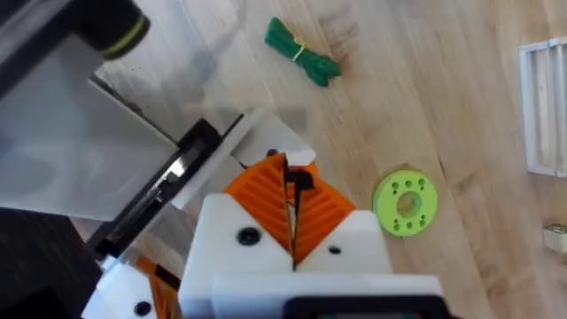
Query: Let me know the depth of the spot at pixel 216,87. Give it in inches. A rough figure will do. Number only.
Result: 15
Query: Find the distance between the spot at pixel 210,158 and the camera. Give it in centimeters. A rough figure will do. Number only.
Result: 20
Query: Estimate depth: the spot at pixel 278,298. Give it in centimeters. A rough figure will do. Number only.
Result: 11
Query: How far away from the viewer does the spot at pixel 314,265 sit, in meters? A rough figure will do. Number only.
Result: 0.14
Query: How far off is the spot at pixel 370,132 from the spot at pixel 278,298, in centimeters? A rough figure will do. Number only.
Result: 35
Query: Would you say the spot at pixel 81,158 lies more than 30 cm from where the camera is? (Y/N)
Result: N
